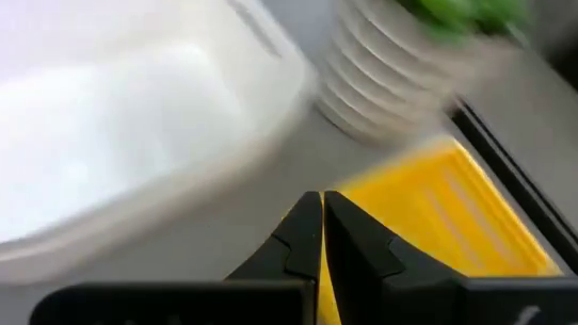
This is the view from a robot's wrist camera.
(1) please estimate depth for pixel (418, 215)
A. 140 mm
B. 270 mm
Solution: B. 270 mm
(2) please estimate depth for pixel (477, 160)
A. 337 mm
B. 721 mm
C. 1540 mm
Solution: A. 337 mm
(3) please estimate depth for pixel (73, 283)
A. 205 mm
B. 438 mm
C. 96 mm
D. 45 mm
Solution: A. 205 mm
(4) please estimate depth for pixel (551, 315)
A. 37 mm
B. 9 mm
C. 18 mm
Solution: A. 37 mm
(5) please estimate depth for pixel (575, 151)
A. 869 mm
B. 6801 mm
C. 3425 mm
D. 1725 mm
Solution: D. 1725 mm
(6) please estimate depth for pixel (112, 55)
A. 262 mm
B. 181 mm
Solution: A. 262 mm
(7) Estimate how far pixel (112, 55) lies from pixel (73, 283) in the physical scene.
A. 338 mm
B. 77 mm
C. 37 mm
D. 161 mm
Solution: D. 161 mm
(8) What is the depth value of pixel (469, 51)?
A. 148 mm
B. 221 mm
C. 100 mm
Solution: B. 221 mm
